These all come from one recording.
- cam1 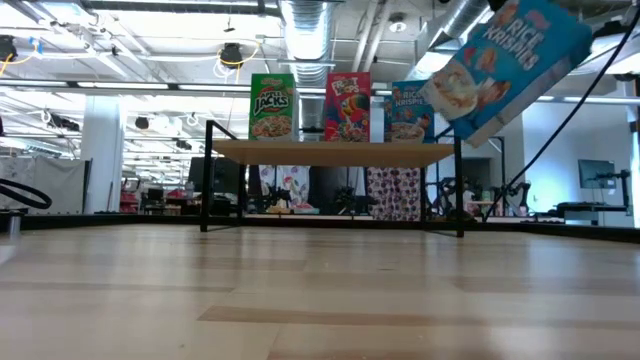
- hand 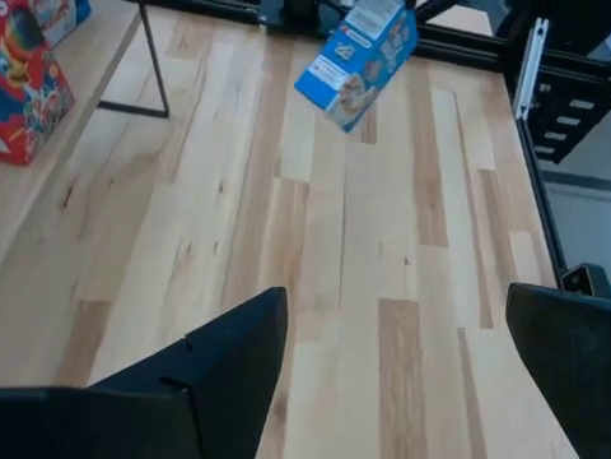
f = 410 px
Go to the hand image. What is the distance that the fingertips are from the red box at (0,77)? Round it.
11 in.
